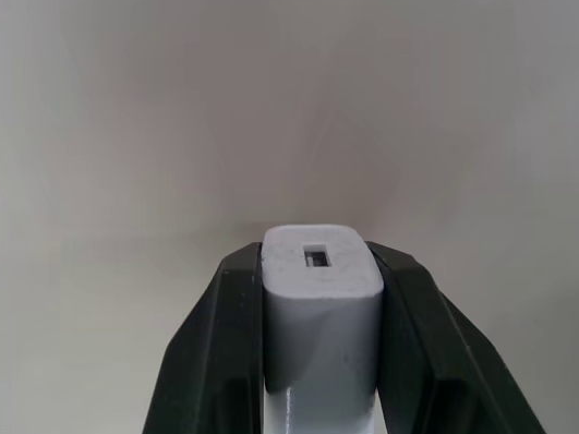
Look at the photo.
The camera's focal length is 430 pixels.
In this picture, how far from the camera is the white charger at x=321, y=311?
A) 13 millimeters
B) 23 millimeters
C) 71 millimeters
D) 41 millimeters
C)
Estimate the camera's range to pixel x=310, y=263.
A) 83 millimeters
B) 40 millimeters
A)
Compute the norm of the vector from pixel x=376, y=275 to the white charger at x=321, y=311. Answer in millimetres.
13 millimeters
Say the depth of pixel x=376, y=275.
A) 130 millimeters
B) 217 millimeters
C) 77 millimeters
C)
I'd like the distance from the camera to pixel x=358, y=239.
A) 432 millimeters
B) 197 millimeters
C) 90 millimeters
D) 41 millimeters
C)
